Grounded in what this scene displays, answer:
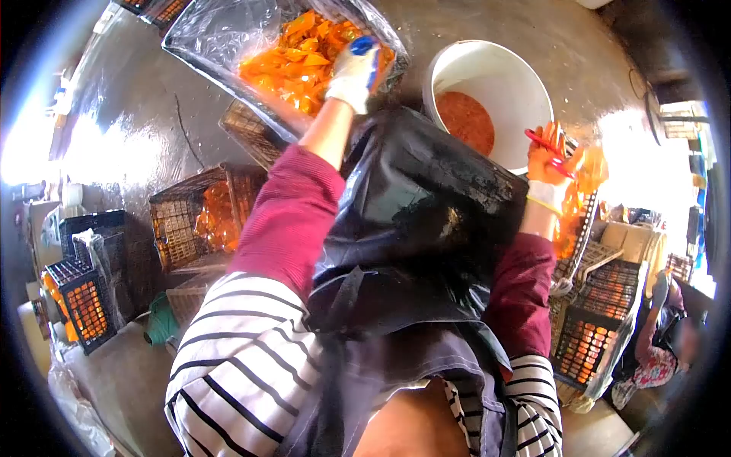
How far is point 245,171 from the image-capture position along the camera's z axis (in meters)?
0.596

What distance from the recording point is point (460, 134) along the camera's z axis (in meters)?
0.657

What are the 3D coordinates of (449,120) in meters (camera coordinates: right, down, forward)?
(0.256, -0.319, 0.651)

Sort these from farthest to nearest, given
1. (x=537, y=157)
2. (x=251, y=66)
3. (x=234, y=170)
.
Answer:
1. (x=234, y=170)
2. (x=251, y=66)
3. (x=537, y=157)

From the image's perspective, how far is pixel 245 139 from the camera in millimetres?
538

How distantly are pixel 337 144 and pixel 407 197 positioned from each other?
13.3cm

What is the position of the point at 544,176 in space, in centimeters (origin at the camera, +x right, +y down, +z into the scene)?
(28.2, -7.4, 29.0)

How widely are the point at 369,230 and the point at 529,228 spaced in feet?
0.857

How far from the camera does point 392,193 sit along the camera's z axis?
35.7 cm

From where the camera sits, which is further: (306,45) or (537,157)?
(306,45)

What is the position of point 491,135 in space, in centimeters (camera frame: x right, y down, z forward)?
(41.9, -29.2, 67.1)

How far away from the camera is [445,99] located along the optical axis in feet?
2.101

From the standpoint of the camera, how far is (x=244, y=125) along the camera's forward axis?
0.614 meters

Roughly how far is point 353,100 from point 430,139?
0.419ft

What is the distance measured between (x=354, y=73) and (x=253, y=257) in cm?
28.5

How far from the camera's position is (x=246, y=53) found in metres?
0.356

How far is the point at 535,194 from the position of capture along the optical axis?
11.88 inches

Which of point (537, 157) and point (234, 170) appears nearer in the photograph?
point (537, 157)

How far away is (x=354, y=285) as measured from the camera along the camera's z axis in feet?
0.669

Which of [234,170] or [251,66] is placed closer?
[251,66]

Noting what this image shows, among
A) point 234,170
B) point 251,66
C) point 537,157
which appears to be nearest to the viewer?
point 537,157

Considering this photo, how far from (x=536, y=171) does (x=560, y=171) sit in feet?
0.152

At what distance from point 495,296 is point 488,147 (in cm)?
56.7
